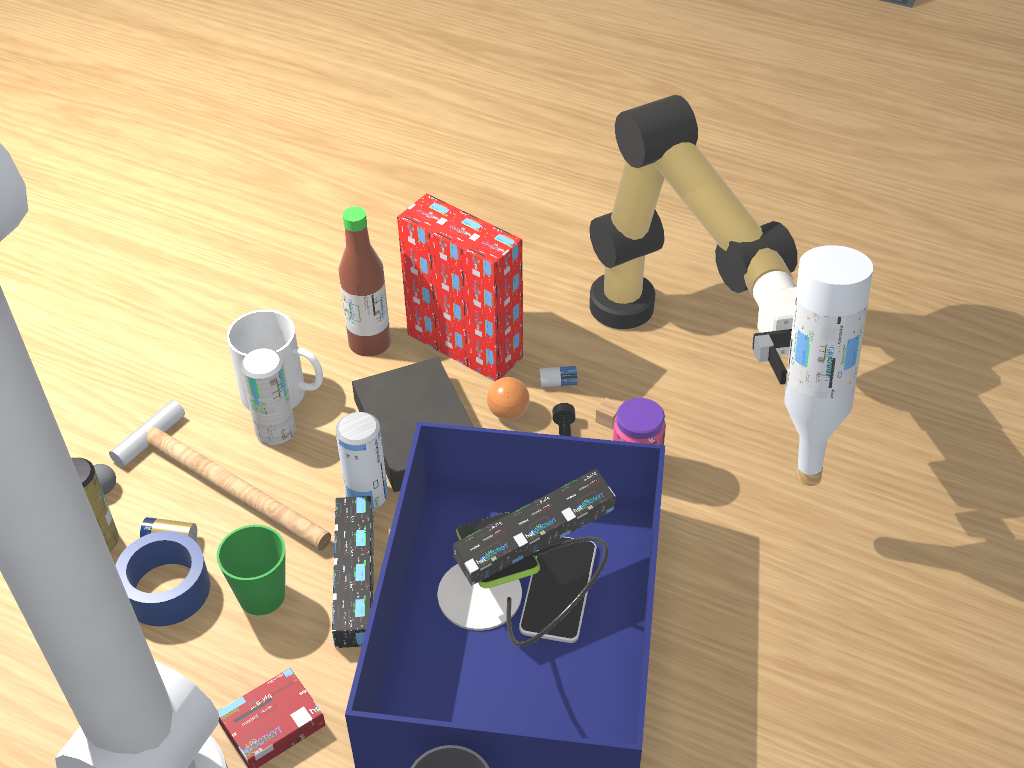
- the cup at <254, 560> distance from lens: 1.59 meters.
- dist the hammer at <214, 474> to the bottle at <825, 348>: 0.77 meters.
- farther item, the bottle at <825, 348> vs the hammer at <214, 474>: The hammer.
- nearer of point <259, 752> and point <472, 457>: Point <259, 752>.
- the box at <533, 526> depth from viewpoint: 1.52 meters.
- point <715, 185> distance from viewpoint: 1.66 meters.
- measured depth of point <275, 723>: 1.45 meters.
